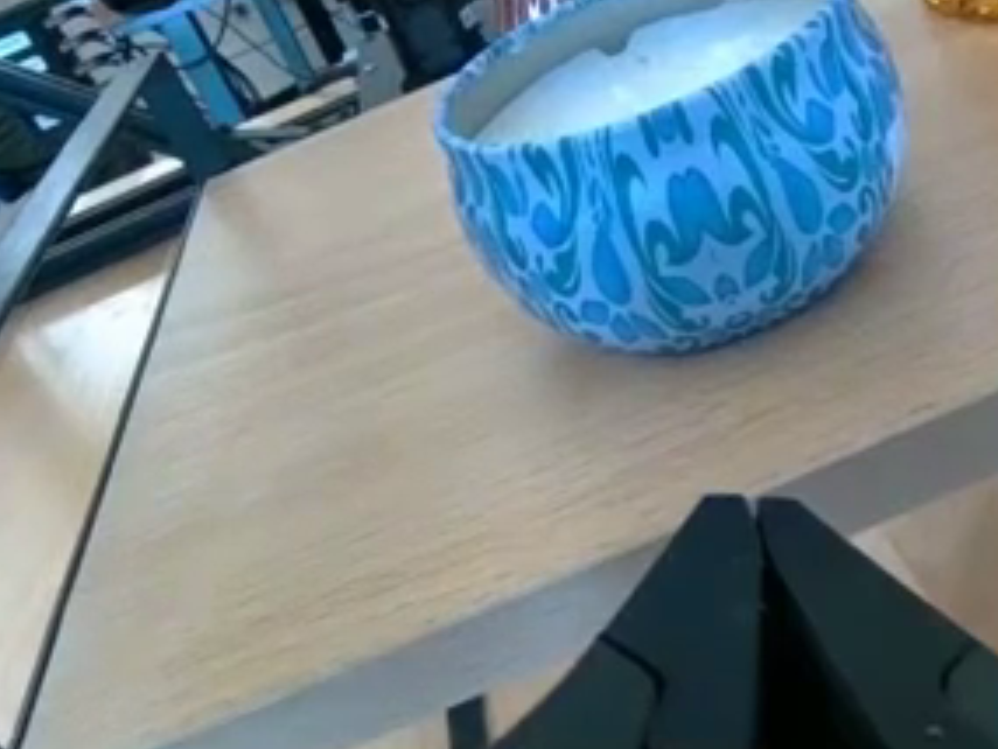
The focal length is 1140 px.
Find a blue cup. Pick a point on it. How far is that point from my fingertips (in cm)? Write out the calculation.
Where the fingertips would meet: pixel (768, 557), depth ≈ 10.9 cm
Blue cup: pixel (663, 225), depth ≈ 13.1 cm
Forward = object depth − fingertip depth = 13.1 − 10.9 = 2.2 cm
Right of the fingertips ≈ -1.0 cm
Down from the fingertips ≈ -3.4 cm
Distance = √(forward² + right² + down²) = √(2.2² + (-1.0)² + (-3.4)²) = 4.2 cm
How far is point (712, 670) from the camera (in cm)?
7.2
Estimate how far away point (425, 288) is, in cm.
19.4
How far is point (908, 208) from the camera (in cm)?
16.2
